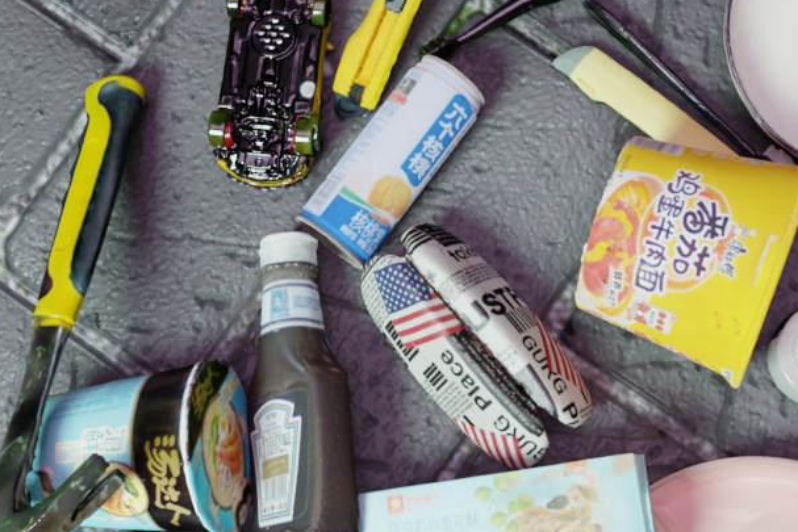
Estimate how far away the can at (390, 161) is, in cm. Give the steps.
Edge pixels: (459, 69), (328, 241)
Real size ≈ 13.7 cm
Apparent size = √((459 − 328)² + (241 − 69)²) = 216 px
Focal length ≈ 1210 px
Depth = focal length × real size / apparent size = 1210 × 13.7 / 216 = 76.7 cm
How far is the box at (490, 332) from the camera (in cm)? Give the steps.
Edge pixels: (372, 258), (545, 456)
Real size ≈ 16.3 cm
Apparent size = √((545 − 372)² + (456 − 258)²) = 263 px
Depth = focal length × real size / apparent size = 1210 × 16.3 / 263 = 75.0 cm
